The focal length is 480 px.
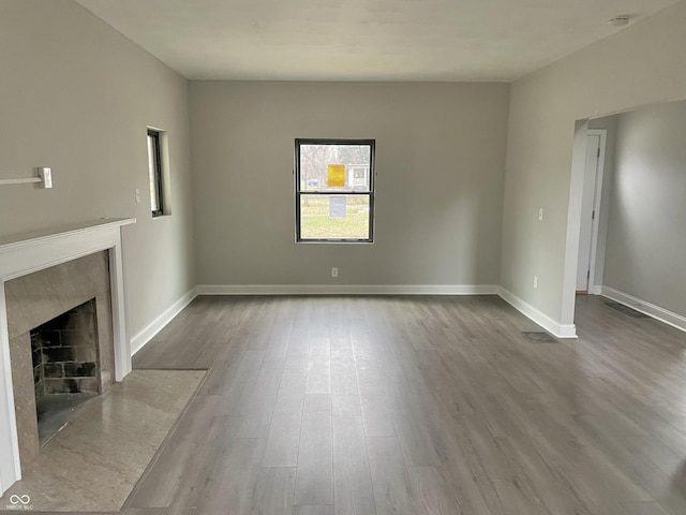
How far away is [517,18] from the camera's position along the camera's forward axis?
11.4 feet

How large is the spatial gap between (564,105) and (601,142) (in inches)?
71.7

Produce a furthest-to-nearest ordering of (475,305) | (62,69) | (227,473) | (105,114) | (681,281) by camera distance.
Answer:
1. (475,305)
2. (681,281)
3. (105,114)
4. (62,69)
5. (227,473)

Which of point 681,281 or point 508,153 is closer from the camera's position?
point 681,281

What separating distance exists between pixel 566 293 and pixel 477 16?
2.66m

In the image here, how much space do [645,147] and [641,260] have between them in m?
1.29

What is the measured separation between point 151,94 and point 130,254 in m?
1.60

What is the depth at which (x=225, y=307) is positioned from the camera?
5664 millimetres

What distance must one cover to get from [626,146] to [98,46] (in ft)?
18.7

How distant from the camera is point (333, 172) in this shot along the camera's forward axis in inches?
241

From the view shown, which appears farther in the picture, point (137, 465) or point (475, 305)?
point (475, 305)

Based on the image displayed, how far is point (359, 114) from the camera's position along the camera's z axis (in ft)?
19.7

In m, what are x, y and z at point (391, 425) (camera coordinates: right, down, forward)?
(0.30, 1.04, 2.99)

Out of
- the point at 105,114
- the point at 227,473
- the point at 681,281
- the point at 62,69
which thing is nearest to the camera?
the point at 227,473

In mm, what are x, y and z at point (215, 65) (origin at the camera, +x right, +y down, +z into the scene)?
(-1322, -1992, 5047)

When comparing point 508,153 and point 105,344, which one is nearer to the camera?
point 105,344

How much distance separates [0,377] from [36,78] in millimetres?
1653

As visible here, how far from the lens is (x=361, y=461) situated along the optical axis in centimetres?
261

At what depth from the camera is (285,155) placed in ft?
19.7

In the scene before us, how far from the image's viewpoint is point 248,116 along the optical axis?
5.93 metres

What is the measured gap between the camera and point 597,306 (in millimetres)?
5801

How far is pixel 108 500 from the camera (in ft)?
7.47

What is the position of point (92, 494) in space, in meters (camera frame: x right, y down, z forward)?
(-1.20, 1.13, 2.32)
